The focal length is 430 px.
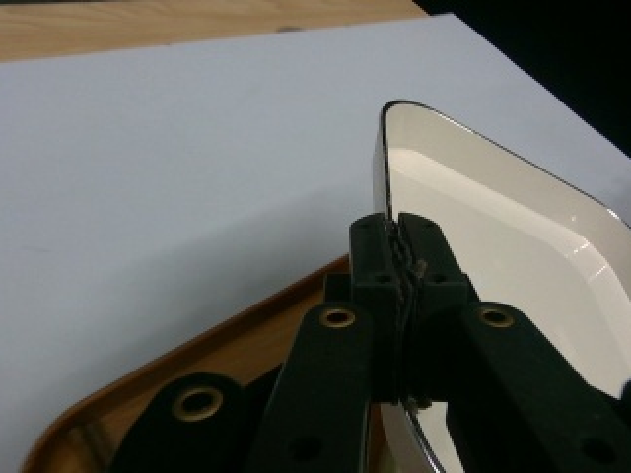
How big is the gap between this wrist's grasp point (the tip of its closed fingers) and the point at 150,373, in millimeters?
130

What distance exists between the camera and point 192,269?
23.6cm

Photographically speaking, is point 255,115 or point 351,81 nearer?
point 255,115

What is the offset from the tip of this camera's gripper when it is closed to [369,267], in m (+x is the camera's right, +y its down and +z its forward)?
(-0.008, -0.002, -0.029)

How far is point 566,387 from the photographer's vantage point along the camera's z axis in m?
0.051

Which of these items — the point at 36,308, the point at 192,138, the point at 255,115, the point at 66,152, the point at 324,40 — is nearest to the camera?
the point at 36,308

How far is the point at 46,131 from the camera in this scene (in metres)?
0.265

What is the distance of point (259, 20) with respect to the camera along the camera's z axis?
431 millimetres

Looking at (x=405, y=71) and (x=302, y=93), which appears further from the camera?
(x=405, y=71)

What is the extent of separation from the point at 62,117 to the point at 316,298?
192mm

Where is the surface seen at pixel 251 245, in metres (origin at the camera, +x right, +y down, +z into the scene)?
(-0.037, 0.005, 0.256)

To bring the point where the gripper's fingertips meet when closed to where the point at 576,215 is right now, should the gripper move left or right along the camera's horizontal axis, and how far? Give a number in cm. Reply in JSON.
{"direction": "right", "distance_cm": 11.2}

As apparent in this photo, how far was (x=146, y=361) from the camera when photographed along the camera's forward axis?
0.203 metres

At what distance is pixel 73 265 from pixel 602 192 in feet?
1.489

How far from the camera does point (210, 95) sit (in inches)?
12.75

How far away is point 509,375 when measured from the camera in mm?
54

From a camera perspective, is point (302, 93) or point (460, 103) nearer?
point (302, 93)

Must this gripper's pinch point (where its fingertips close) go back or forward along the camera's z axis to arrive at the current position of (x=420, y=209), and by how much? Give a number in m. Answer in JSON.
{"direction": "forward", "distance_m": 0.077}

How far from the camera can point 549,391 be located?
0.166 feet

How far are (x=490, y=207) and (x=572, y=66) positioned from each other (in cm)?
54.7

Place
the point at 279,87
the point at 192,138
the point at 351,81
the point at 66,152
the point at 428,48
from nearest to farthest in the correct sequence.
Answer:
the point at 66,152
the point at 192,138
the point at 279,87
the point at 351,81
the point at 428,48

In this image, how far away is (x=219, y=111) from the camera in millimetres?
317

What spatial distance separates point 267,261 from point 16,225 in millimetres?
126

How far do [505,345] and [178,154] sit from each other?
0.259 m

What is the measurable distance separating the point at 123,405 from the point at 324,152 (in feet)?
0.690

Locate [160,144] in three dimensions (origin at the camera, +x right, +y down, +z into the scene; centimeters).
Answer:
(-9.8, -5.9, 28.2)

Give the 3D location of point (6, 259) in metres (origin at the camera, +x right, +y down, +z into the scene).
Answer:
(-0.146, 0.011, 0.214)
